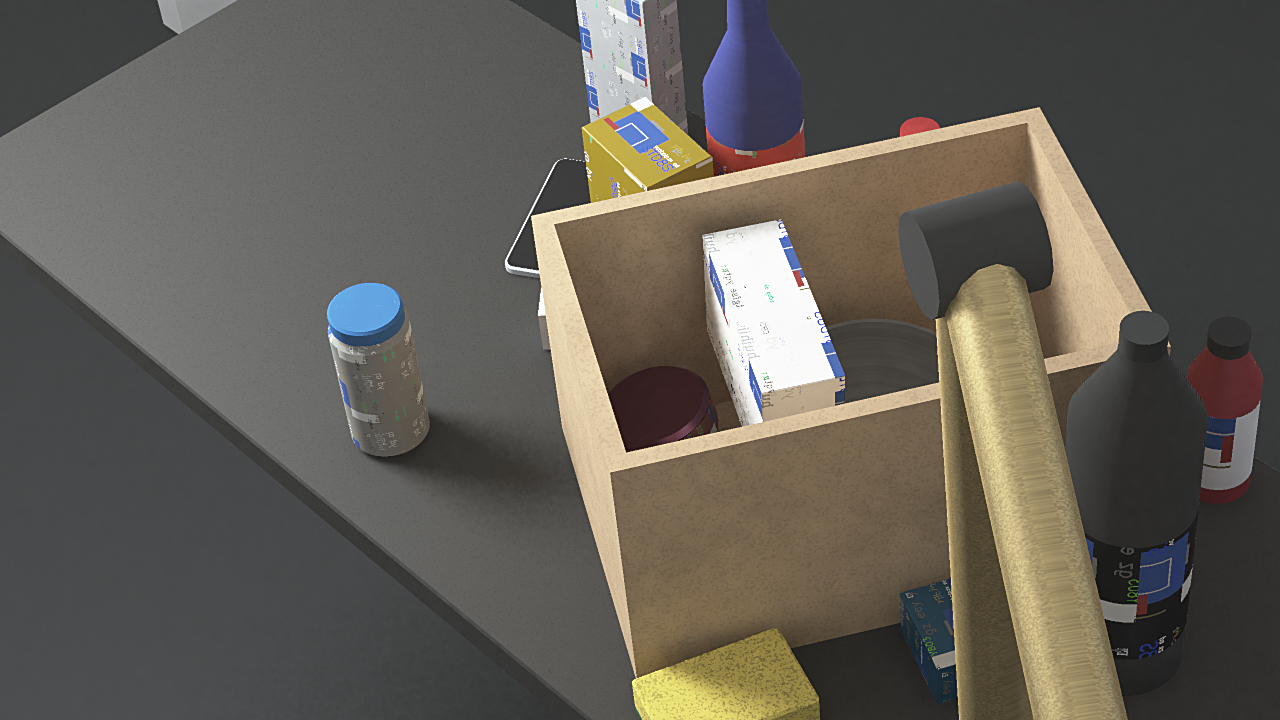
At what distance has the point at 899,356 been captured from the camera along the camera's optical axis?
76.79 inches

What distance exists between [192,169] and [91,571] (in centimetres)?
97.9

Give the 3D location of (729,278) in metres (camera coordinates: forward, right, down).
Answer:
(1.835, 0.063, -0.057)

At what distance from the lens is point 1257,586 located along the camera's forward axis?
1847 mm

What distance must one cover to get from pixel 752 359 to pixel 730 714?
0.792 feet

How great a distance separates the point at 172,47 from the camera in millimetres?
2397

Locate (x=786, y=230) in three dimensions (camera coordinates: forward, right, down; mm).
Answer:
(1905, 107, -95)

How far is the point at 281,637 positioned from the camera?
9.900 feet

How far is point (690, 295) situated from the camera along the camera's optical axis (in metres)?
1.928

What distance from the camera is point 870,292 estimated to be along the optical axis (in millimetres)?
1968

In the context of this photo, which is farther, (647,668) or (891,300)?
(891,300)

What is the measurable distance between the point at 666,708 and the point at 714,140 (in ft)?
1.555

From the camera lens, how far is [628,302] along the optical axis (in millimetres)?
1918

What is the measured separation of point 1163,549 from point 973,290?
40.0cm

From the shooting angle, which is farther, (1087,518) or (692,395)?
(692,395)

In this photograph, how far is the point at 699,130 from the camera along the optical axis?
88.68 inches

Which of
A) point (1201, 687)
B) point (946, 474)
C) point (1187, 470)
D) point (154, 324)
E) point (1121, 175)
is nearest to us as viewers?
point (946, 474)

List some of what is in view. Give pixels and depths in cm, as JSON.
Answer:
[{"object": "box", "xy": [767, 326], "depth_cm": 180.0}, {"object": "bottle", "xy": [1139, 496], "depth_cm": 164.4}]
